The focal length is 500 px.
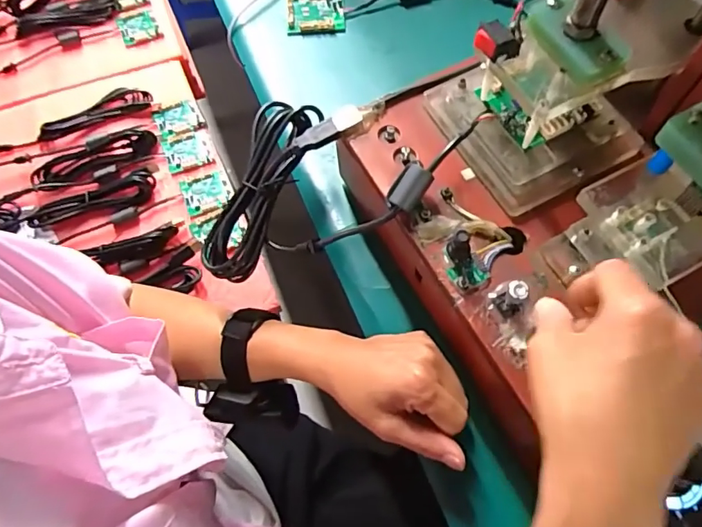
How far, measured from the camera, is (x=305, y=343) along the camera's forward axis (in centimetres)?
35.9

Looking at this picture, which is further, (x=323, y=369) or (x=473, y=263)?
(x=323, y=369)

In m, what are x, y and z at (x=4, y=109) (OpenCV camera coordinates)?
(-0.495, -0.220, 0.709)

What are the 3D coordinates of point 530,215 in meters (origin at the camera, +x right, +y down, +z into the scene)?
(0.115, -0.031, 0.319)

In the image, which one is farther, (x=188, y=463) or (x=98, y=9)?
(x=98, y=9)

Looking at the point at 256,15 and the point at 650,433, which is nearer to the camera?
the point at 650,433

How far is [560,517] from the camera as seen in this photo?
0.622 ft

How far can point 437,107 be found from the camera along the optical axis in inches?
13.82

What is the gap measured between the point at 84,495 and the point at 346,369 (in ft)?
0.53

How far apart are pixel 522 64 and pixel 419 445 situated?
0.829ft

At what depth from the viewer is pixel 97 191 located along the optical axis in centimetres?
62.4

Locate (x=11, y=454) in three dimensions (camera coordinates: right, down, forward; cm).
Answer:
(-14.2, 8.0, 20.8)

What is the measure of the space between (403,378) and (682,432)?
14.3 cm

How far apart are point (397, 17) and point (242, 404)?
414 millimetres

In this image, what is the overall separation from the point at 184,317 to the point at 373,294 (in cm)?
14.8

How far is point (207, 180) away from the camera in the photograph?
64.1 cm

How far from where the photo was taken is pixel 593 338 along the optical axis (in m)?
0.20

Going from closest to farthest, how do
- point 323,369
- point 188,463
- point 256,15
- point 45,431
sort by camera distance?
point 45,431
point 188,463
point 323,369
point 256,15

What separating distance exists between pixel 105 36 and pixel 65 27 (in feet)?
0.21

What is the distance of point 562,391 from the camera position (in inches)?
7.83

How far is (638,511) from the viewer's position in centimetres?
18.8

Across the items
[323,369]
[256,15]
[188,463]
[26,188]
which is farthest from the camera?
[26,188]

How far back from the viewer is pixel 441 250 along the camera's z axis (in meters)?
0.31
